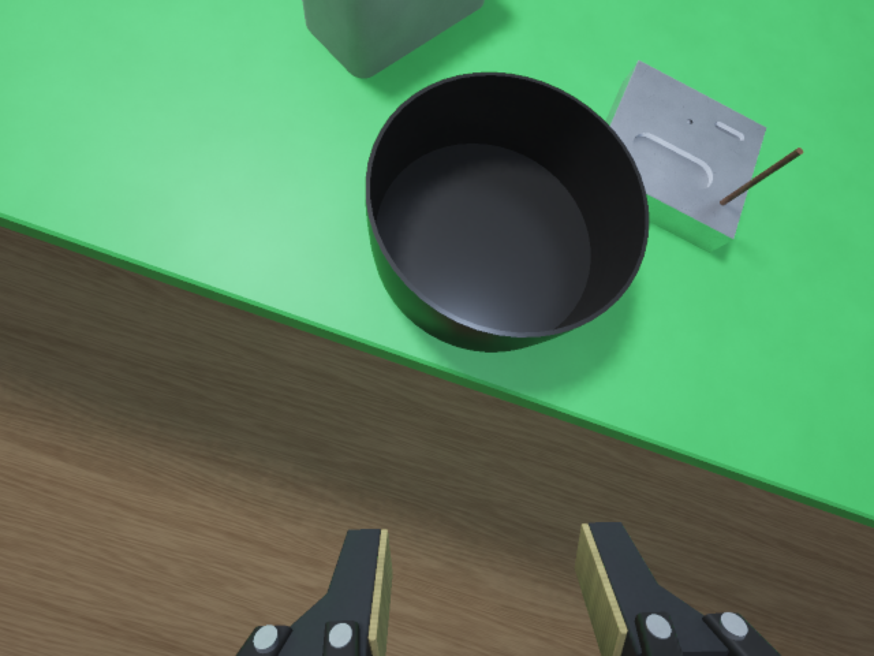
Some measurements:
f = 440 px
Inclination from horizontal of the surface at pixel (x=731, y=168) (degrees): 0
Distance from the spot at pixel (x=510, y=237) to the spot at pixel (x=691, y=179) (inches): 5.0
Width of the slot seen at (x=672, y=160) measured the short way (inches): 0.9
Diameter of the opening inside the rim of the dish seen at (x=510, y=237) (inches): 5.6
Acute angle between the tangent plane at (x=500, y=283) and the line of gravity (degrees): 90
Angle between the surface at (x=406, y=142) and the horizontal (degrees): 86
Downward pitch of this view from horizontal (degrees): 73
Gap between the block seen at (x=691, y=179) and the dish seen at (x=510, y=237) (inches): 0.3
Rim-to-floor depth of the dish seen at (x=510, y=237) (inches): 2.1
